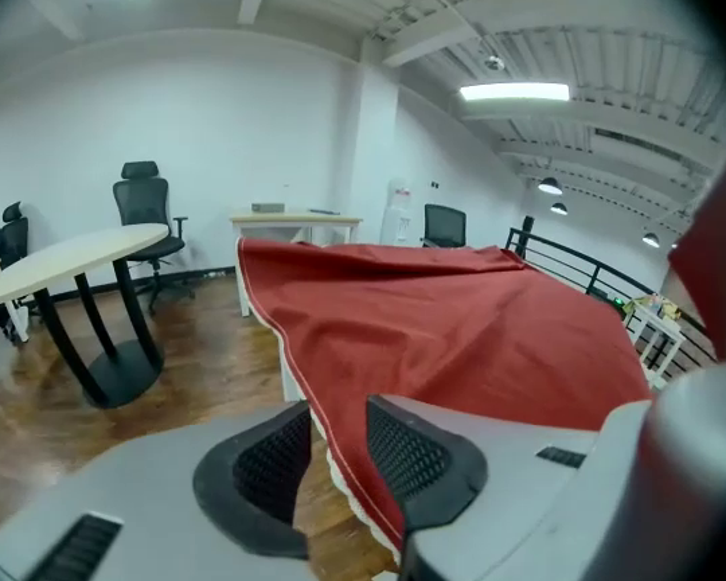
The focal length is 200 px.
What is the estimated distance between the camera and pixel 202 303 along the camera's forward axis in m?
1.441

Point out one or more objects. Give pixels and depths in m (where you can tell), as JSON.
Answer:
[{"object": "tablecloth", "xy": [448, 323]}, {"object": "office chair", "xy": [147, 207]}, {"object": "desk", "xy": [292, 219], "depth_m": 1.299}]

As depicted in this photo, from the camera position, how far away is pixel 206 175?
1.484m

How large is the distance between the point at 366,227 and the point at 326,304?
2.562 m

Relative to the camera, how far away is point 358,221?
160.5 centimetres

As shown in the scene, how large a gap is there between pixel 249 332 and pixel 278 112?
2161 mm

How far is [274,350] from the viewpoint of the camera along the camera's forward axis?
3.892ft

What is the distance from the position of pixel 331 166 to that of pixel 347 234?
33.64 inches

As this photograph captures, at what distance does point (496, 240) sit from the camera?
213.33 inches

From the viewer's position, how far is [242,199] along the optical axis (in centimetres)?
180.2

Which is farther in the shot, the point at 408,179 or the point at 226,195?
the point at 408,179

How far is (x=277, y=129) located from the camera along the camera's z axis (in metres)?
1.664

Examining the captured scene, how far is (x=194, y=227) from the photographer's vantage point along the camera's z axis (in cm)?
161.7

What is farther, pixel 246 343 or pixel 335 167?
pixel 335 167

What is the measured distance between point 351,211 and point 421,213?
158.2cm

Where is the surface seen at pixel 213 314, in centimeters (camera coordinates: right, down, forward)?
(-118.9, 18.6, 135.9)

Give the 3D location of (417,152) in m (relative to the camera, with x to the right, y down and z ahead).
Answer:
(0.873, -2.109, 2.776)

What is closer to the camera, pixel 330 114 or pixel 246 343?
pixel 246 343
